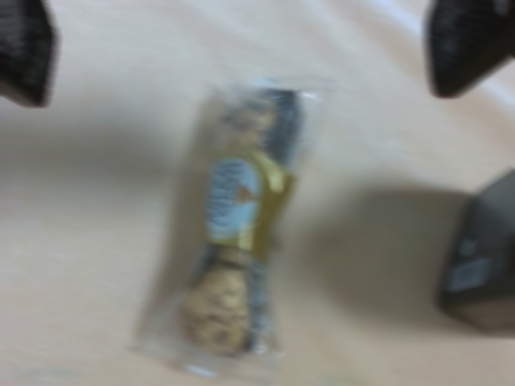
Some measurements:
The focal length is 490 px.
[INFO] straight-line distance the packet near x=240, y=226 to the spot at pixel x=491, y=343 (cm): 12.5
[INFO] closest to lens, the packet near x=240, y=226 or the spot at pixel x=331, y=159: packet near x=240, y=226
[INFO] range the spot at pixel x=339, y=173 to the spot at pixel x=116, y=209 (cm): 11.0
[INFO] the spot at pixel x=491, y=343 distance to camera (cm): 21.8
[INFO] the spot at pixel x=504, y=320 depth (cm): 18.9
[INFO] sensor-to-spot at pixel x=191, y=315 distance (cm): 19.3
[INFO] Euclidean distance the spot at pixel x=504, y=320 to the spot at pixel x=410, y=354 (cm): 4.5
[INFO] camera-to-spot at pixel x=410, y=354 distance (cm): 21.7
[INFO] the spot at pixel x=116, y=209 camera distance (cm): 23.4
